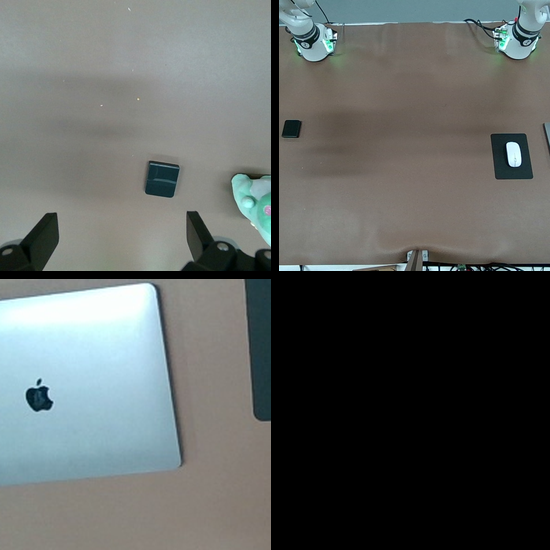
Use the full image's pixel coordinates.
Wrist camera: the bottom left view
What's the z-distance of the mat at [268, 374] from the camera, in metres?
0.581 metres from the camera.

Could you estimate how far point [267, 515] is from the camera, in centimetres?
It's 62.1 centimetres away.

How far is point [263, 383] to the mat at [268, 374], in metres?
About 0.013 metres.

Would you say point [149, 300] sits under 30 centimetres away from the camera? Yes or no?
No

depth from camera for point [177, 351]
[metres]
About 0.599 metres from the camera.

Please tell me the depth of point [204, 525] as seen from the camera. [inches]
It's 25.3 inches away.

